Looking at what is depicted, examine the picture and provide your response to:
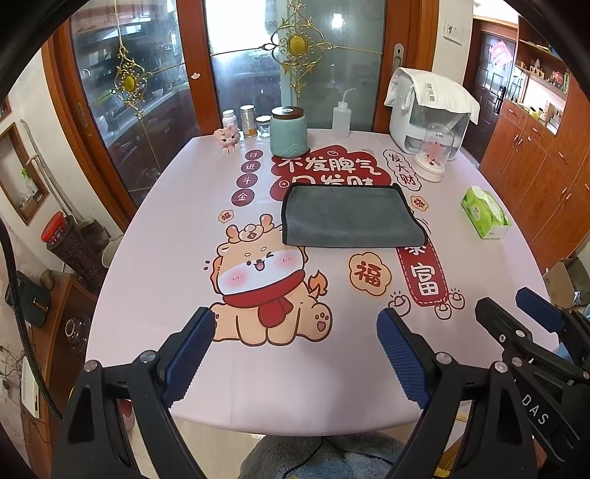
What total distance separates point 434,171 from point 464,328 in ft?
1.463

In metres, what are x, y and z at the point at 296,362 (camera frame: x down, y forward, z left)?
(0.166, 0.307, -0.004)

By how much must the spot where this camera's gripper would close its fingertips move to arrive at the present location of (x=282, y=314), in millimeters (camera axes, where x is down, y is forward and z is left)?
(69, 222, 17)

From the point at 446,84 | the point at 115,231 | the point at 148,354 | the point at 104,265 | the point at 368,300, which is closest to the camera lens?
the point at 148,354

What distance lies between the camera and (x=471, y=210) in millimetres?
463

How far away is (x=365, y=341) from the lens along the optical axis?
0.321 meters

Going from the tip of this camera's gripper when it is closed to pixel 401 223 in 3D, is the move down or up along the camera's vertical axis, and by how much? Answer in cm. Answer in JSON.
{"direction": "up", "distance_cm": 9.0}

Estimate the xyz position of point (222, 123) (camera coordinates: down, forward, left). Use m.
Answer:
(-0.493, 0.755, 0.274)

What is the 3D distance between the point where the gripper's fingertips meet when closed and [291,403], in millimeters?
230

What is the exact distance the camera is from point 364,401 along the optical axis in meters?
0.265

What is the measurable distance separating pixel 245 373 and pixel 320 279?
20.1 centimetres

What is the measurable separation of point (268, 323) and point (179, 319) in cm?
15.8

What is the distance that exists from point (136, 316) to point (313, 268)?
0.355 m

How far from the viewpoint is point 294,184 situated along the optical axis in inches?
19.97

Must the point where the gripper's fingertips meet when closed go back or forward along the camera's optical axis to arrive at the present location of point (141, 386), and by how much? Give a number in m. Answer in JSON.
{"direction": "back", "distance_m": 0.078}

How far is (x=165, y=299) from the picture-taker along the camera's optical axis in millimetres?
367

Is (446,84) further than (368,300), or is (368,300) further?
(446,84)

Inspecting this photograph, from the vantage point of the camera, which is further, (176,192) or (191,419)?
(176,192)

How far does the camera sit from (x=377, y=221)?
0.452 m

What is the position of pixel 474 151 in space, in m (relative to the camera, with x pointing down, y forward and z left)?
(-1.337, 2.140, -2.473)

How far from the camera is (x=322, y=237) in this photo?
415 millimetres

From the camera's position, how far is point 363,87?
25.72 inches

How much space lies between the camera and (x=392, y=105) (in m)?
0.651

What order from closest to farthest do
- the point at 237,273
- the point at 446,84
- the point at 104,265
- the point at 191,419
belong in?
1. the point at 191,419
2. the point at 237,273
3. the point at 446,84
4. the point at 104,265

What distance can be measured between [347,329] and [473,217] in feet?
1.518

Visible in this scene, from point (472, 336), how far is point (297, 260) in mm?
373

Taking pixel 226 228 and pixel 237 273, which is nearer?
pixel 237 273
